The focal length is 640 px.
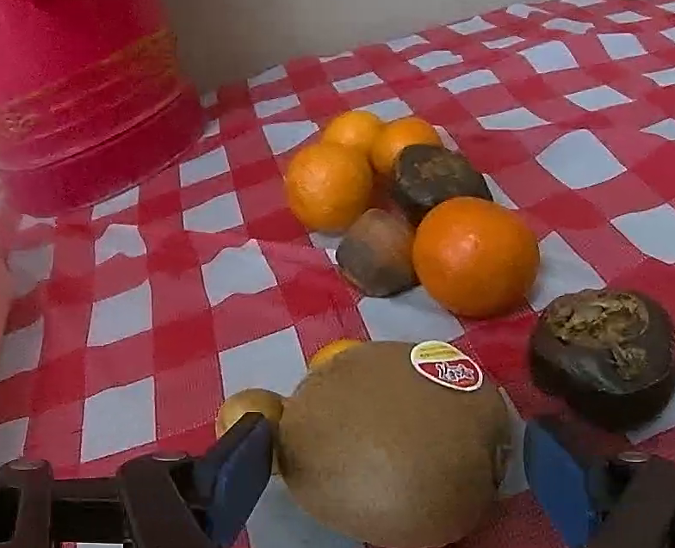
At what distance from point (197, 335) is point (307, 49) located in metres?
0.327

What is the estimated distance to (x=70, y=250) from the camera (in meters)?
0.315

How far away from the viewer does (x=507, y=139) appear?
29.9 centimetres

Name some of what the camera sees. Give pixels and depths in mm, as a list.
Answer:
- stickered kiwi [395,448]: 134 mm

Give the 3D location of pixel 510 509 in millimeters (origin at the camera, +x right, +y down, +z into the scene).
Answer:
(43, 60, 152)

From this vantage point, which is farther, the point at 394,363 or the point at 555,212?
the point at 555,212

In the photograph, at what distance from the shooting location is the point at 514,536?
0.479ft

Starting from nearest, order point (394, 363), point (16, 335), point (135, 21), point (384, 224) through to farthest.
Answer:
point (394, 363) → point (384, 224) → point (16, 335) → point (135, 21)

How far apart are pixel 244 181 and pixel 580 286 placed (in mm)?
191

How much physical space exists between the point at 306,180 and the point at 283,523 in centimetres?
13.9

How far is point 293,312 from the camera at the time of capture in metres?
0.238

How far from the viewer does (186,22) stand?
463mm

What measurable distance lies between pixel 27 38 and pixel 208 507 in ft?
1.004

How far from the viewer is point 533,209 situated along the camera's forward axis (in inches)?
9.92

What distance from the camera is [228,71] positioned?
1.607 ft

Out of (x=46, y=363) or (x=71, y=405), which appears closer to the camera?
(x=71, y=405)

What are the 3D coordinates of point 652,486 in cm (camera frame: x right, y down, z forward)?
(4.7, 3.2, 8.4)

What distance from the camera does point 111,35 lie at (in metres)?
0.333
